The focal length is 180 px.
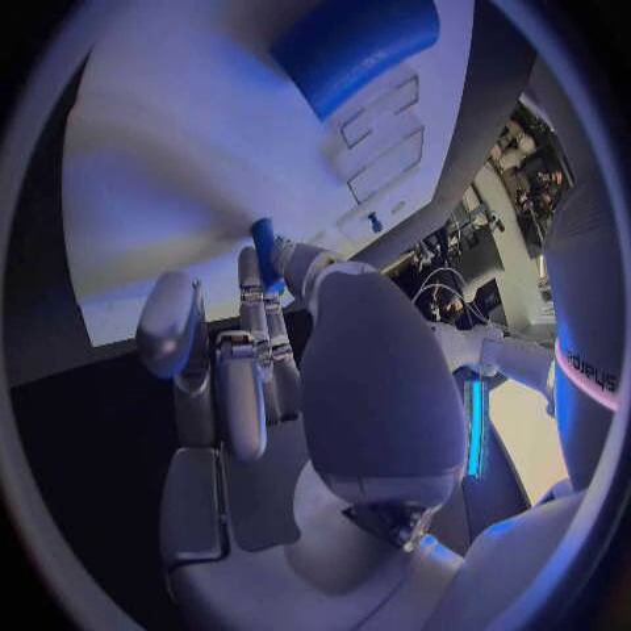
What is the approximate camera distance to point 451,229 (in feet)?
3.77

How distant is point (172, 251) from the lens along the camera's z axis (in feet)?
0.34

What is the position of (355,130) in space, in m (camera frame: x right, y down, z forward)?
(0.026, -0.087, 0.081)

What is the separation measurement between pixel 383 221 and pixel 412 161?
0.14m

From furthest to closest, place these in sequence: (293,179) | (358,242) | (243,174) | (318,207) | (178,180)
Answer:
1. (358,242)
2. (318,207)
3. (293,179)
4. (243,174)
5. (178,180)

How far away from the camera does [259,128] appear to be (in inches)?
2.73

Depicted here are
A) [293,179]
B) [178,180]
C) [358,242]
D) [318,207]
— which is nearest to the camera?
[178,180]

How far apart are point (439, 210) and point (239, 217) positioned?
491 mm

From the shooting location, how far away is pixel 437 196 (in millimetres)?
267

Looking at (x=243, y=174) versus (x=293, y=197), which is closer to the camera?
(x=243, y=174)

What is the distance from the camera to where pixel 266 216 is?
0.439 feet

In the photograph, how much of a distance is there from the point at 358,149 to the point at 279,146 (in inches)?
1.98

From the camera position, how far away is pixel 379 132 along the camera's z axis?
0.278 feet

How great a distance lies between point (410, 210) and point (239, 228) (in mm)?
293

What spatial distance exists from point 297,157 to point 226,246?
83mm

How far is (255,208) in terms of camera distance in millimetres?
120

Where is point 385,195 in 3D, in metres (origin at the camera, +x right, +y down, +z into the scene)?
(0.085, -0.110, 0.174)

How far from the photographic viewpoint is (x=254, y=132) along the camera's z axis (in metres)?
0.07

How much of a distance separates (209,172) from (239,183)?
0.070 feet

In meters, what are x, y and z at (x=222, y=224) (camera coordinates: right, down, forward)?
(-0.064, -0.054, 0.114)

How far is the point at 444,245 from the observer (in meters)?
0.72

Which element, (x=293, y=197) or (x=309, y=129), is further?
(x=293, y=197)

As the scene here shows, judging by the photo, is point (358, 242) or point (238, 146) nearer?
point (238, 146)
